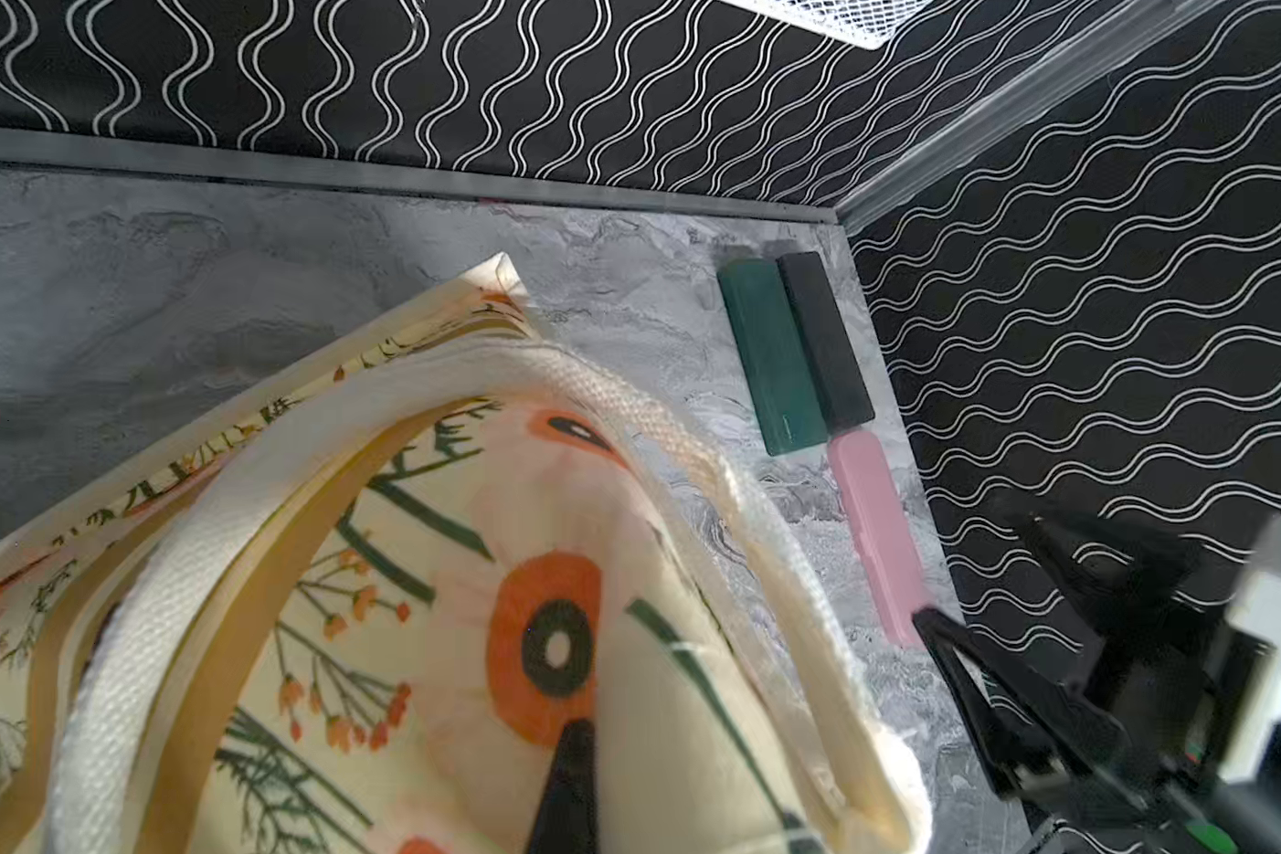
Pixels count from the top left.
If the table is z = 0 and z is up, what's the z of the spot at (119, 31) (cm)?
6.3

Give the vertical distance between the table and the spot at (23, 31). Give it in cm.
5.1

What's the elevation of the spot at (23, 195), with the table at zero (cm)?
0.0

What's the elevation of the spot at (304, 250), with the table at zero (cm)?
0.0

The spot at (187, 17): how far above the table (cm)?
8.2

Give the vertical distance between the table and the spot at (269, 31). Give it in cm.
8.3

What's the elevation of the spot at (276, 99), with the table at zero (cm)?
3.1

